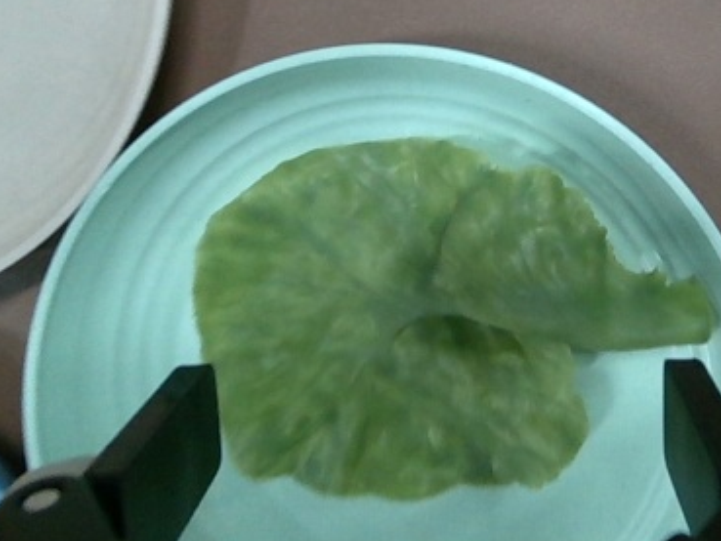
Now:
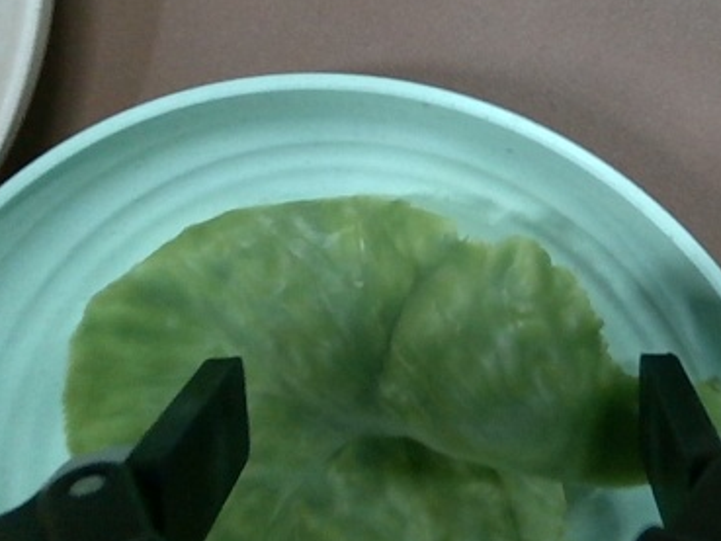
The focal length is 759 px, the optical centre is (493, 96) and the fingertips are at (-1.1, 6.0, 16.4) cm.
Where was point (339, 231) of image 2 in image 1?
[397, 165]
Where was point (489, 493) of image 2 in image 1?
[515, 361]
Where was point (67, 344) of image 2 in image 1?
[193, 251]
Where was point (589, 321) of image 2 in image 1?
[595, 228]
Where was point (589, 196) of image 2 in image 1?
[590, 135]
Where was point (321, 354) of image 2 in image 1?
[386, 257]
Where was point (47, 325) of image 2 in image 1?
[175, 237]
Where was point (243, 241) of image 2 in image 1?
[324, 173]
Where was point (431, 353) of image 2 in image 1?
[472, 253]
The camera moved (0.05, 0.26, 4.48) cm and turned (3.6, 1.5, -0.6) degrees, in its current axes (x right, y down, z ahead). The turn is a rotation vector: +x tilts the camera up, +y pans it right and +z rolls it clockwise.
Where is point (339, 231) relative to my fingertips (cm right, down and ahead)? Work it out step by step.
In image 1: (397, 165)
Lens distortion: small
Corrected for the turn = (397, 165) rotated by (-3.6, -1.5, 0.6) degrees = (375, 213)
Shift in x = 375 − 339 = 36 px
Pixels from centre = 375 − 493 = -118 px
Depth = (focal length × move right − pixels from centre × move ahead) / shift = (759 × 0.05 − (-118) × 4.48) / 36 = (37.95 − (-528.64)) / 36 = 566.59 / 36 = 15.7 cm
Right of the camera = (x − centre x) × depth / focal length = (339 − 493) × 15.7 / 759 = -3.2 cm
Down from the camera = (y − centre y) × depth / focal length = (231 − 96) × 15.7 / 759 = 2.8 cm
Offset = (right, down, depth) − fingertips = (-3.2, 2.8, 15.7) − (-1.1, 6.0, 16.4) = (-2.1, -3.2, -0.7) cm
If I closed now, would that point be between the fingertips? no
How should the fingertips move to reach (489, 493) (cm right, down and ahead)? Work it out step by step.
In image 1: (515, 361)
Lens distortion: small
Corrected for the turn = (515, 361) rotated by (-3.6, -1.5, 0.6) degrees = (492, 416)
Shift in y = 416 − 493 = -77 px
Pixels from centre = 416 − 96 = 320 px
Depth = (focal length × move down − pixels from centre × move ahead) / shift = (759 × 0.26 − 320 × 4.48) / (-77) = (197.34 − 1433.6) / (-77) = -1236.26 / (-77) = 16.1 cm
Right of the camera = (x − centre x) × depth / focal length = (489 − 493) × 16.1 / 759 = -0.1 cm
Down from the camera = (y − centre y) × depth / focal length = (493 − 96) × 16.1 / 759 = 8.4 cm
Offset = (right, down, depth) − fingertips = (-0.1, 8.4, 16.1) − (-1.1, 6.0, 16.4) = (1.0, 2.4, -0.3) cm
If I closed now, would that point be between the fingertips? no
